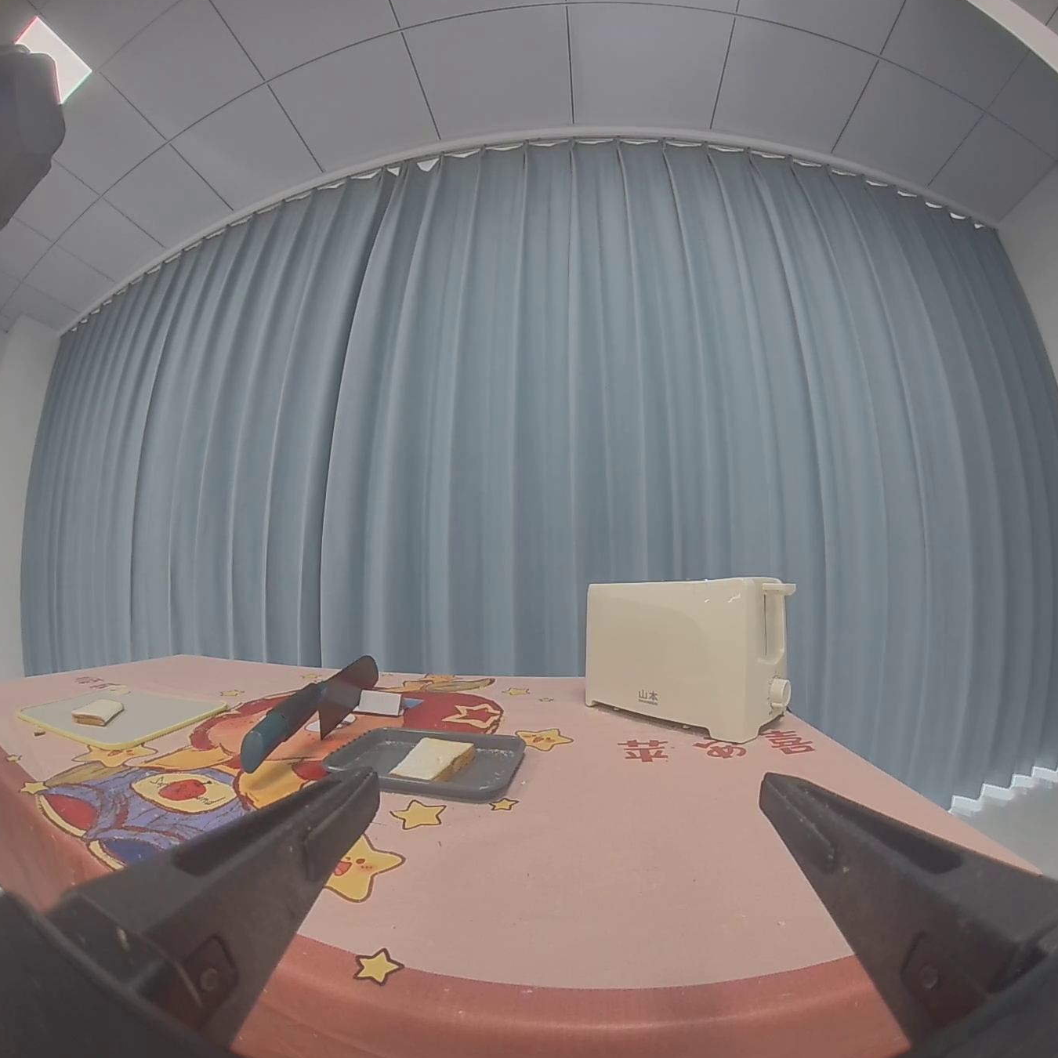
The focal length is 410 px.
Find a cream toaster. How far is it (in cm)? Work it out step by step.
Position in the image: (695, 654)
Opposite edges: (686, 724), (691, 580)
Size in the image = √((691 - 686)² + (724 - 580)²) = 144 px
Physical size ≈ 14.7 cm
Distance from the camera = focal length · physical size / size in the image = 410 · 14.7 / 144 = 41.9 cm
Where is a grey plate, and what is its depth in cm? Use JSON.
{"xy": [487, 776], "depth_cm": 30.0}
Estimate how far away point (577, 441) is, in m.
1.20
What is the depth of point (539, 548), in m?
1.20
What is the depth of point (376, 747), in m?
0.35
